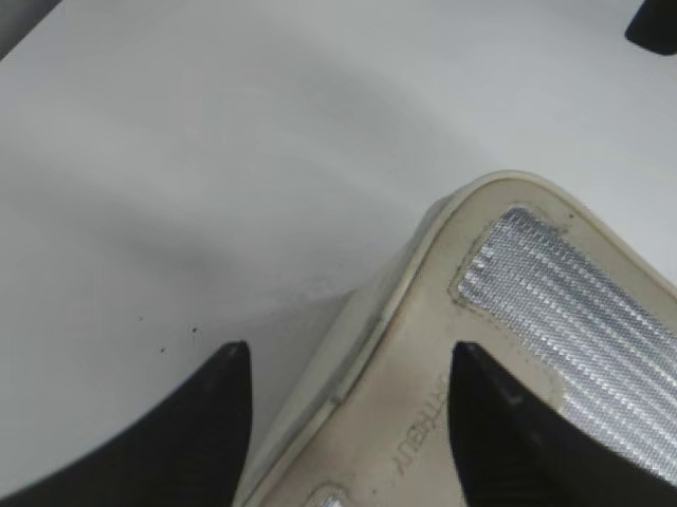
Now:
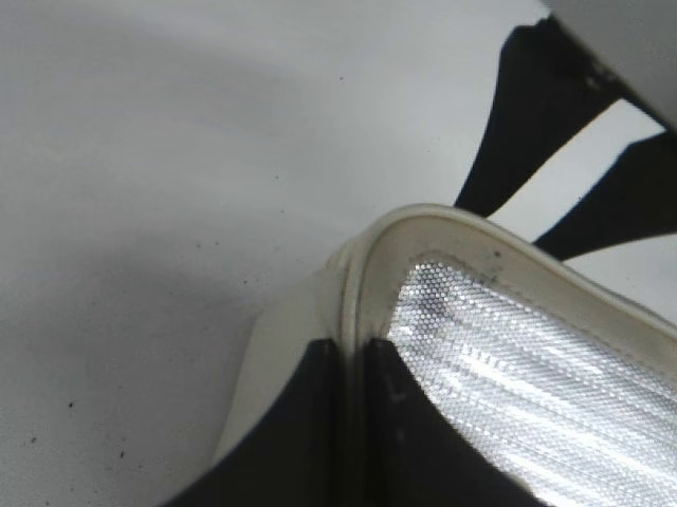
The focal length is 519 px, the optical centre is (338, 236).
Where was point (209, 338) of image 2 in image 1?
[300, 290]
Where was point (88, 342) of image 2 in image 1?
[210, 271]
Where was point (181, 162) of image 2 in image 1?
[303, 152]
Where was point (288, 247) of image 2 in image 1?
[373, 235]
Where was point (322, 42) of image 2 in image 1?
[430, 81]
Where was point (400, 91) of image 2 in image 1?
[488, 130]
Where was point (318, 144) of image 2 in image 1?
[413, 159]
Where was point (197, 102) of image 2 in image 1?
[323, 110]
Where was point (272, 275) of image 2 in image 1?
[356, 253]
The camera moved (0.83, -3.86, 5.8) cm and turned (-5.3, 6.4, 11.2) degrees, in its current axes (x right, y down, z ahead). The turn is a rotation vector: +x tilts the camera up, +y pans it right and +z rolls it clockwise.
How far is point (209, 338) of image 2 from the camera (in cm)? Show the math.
In image 1: (300, 290)
Lens distortion: small
With the camera's turn undone = (300, 290) rotated by (5.3, -6.4, -11.2) degrees = (248, 255)
Parallax in y = 255 − 338 = -83 px
Pixels from centre = 255 − 236 = 19 px
Depth = (focal length × move down − pixels from centre × move ahead) / parallax = (519 × (-3.86) − 19 × 5.8) / (-83) = (-2003.34 − 110.2) / (-83) = -2113.54 / (-83) = 25.5 cm
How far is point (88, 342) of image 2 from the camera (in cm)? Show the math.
In image 1: (210, 271)
Lens distortion: small
With the camera's turn undone = (210, 271) rotated by (5.3, -6.4, -11.2) degrees = (152, 254)
Parallax in y = 254 − 342 = -88 px
Pixels from centre = 254 − 236 = 18 px
Depth = (focal length × move down − pixels from centre × move ahead) / parallax = (519 × (-3.86) − 18 × 5.8) / (-88) = (-2003.34 − 104.4) / (-88) = -2107.74 / (-88) = 24.0 cm
